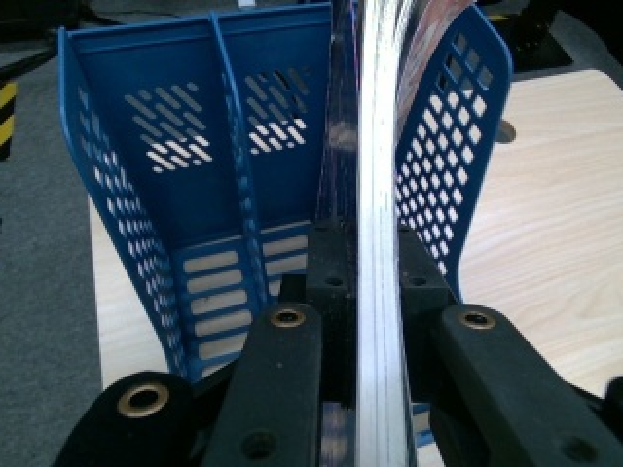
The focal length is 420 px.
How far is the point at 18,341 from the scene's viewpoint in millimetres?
1031

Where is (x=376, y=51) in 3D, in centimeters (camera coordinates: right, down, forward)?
(1.4, -3.9, 9.1)

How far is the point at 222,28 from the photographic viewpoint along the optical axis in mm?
266

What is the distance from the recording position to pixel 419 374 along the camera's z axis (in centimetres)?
8.2

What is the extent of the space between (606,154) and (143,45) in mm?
620

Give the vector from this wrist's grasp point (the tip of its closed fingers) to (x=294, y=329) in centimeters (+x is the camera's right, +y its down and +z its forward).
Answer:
(-1.5, 0.8, -4.3)

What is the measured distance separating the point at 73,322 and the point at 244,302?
2.694 ft

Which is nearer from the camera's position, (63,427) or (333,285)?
(333,285)

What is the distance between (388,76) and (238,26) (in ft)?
0.701

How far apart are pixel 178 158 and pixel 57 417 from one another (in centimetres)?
88.8

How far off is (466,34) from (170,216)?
0.305 m

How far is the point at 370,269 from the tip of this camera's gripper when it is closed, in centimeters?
3.6

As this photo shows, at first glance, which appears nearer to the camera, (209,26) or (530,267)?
(209,26)

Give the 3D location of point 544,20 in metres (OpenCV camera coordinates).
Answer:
(0.879, -0.806, 1.561)

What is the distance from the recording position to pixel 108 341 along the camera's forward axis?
0.425 metres

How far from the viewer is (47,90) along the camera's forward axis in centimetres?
144.5

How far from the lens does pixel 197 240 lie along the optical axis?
47.5 centimetres

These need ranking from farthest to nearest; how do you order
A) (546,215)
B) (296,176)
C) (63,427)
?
(63,427) > (546,215) > (296,176)

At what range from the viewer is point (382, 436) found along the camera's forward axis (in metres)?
0.064

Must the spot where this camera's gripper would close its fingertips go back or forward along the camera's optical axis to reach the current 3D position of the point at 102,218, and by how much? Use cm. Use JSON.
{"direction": "forward", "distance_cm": 12.3}

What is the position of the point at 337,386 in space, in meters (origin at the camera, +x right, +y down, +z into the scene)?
(0.005, 0.030, 0.082)

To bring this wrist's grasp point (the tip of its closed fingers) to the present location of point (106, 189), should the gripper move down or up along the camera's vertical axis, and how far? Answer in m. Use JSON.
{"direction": "up", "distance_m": 0.033}

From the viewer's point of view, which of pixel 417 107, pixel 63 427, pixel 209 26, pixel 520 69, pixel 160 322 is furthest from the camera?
pixel 520 69

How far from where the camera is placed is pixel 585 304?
0.471 meters

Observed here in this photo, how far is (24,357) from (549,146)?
3.874 feet

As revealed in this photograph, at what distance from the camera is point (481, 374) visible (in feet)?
0.196
